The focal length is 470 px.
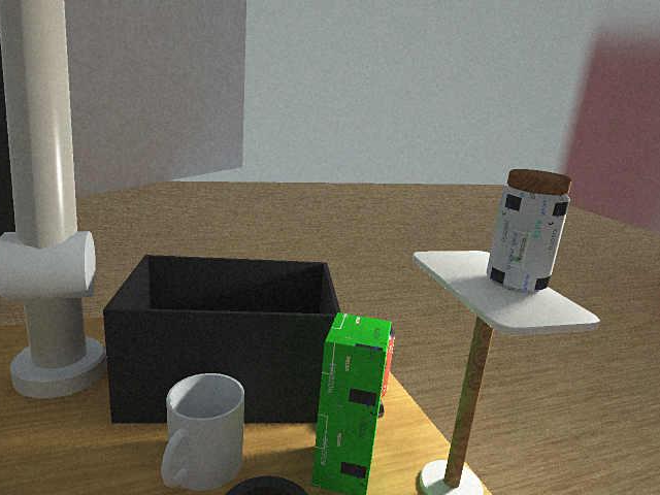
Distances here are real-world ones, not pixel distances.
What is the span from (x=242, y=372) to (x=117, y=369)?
0.529 ft

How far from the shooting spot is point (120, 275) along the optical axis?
8.582 ft

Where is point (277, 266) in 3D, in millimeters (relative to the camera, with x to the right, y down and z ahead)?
(-88, 33, 799)

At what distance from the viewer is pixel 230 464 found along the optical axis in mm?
557

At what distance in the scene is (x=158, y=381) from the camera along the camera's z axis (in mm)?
627

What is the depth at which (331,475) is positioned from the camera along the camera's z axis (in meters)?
0.557

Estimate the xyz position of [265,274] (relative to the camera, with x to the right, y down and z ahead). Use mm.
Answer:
(-109, 47, 801)

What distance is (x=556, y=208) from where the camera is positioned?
0.442 meters

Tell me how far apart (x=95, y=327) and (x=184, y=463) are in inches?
17.23

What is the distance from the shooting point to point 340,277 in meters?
2.859

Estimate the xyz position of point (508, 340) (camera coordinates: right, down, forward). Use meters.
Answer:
(0.861, 0.451, 2.284)

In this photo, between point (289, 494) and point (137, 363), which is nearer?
point (289, 494)

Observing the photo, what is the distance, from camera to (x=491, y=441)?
159.5cm

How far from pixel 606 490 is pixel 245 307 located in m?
1.321

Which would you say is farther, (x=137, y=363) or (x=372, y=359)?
(x=137, y=363)

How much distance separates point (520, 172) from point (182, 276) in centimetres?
55.4

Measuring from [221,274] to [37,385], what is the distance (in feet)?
0.986

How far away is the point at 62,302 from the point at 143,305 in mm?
122

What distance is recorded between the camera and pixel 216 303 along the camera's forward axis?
809 millimetres

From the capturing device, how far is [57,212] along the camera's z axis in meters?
0.638
